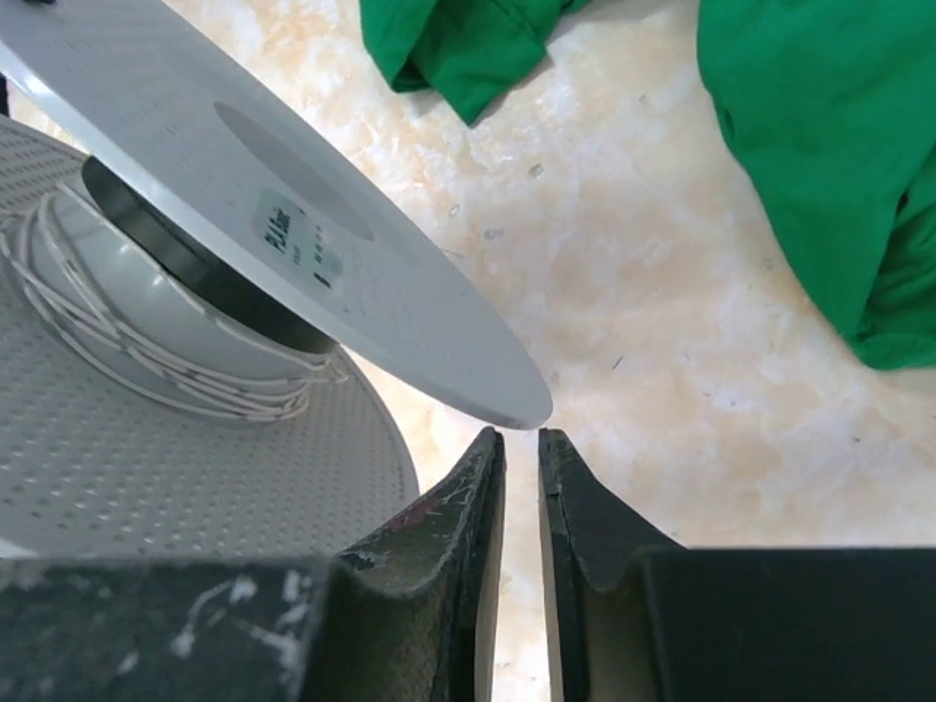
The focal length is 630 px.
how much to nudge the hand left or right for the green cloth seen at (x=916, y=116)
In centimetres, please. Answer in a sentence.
The TCP must translate sideways to align with the green cloth seen at (x=916, y=116), by 14.5 cm right.
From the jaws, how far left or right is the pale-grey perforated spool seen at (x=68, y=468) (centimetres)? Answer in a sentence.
Laterally, the pale-grey perforated spool seen at (x=68, y=468) lies away from the gripper tips by 8.8 cm left.
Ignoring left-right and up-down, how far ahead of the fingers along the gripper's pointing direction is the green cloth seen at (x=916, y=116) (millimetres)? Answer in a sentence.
Depth-wise, along the approach, the green cloth seen at (x=916, y=116) lies in front of the fingers by 138 mm.
